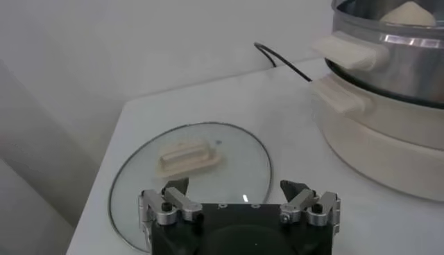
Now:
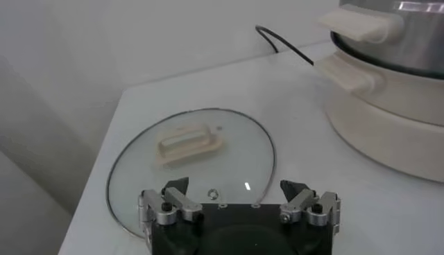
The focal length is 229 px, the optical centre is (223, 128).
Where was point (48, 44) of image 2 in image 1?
[54, 58]
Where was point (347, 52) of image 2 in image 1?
[339, 75]
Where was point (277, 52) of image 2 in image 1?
[275, 66]
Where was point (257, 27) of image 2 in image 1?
[256, 44]
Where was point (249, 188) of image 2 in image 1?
[247, 200]
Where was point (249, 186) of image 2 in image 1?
[247, 198]
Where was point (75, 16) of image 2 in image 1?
[81, 32]
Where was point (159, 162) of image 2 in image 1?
[160, 176]
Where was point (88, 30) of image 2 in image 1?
[93, 45]
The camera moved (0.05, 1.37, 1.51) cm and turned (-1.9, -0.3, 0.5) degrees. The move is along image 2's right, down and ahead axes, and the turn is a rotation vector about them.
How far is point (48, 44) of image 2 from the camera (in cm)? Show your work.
In image 1: (54, 58)
Lens distortion: small
With the camera's turn undone = (54, 58) rotated by (1.9, 0.3, -0.5) degrees = (53, 51)
Disparity in y = 51 - 44 = 7 px, too small to triangulate
Estimated depth ≈ 55.2 cm
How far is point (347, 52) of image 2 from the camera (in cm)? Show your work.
In image 1: (339, 75)
Lens distortion: small
With the camera's turn undone = (339, 75) rotated by (1.9, 0.3, -0.5) degrees = (341, 66)
Disparity in y = 66 - 52 = 14 px
Pixels from centre = 66 - 128 = -62 px
Depth = (focal length × move down - pixels from centre × move ahead) / disparity = (229 × 1.37 - (-62) × 1.51) / 14 = (313.73 - (-93.62)) / 14 = 407.35 / 14 = 29.1 cm
